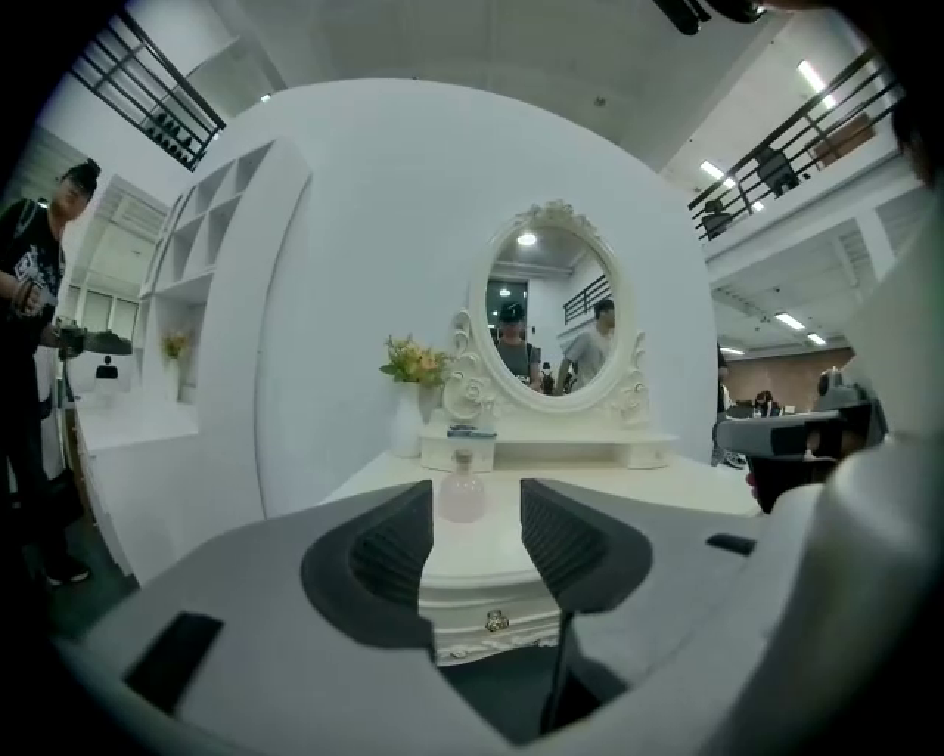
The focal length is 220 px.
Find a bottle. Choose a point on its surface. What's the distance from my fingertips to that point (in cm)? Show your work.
Where the fingertips would meet: at (489, 476), depth ~ 11.0 cm
Bottle: at (460, 489), depth ~ 31.3 cm
Ahead = object depth - fingertip depth = 31.3 - 11.0 = 20.3 cm
Right of the fingertips ~ -2.8 cm
Down from the fingertips ~ 12.1 cm
Total distance = sqrt(ahead**2 + right**2 + down**2) = sqrt(20.3**2 + (-2.8)**2 + 12.1**2) = 23.8 cm
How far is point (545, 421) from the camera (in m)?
0.615
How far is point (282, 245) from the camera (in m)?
0.659
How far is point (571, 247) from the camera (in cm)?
66.6
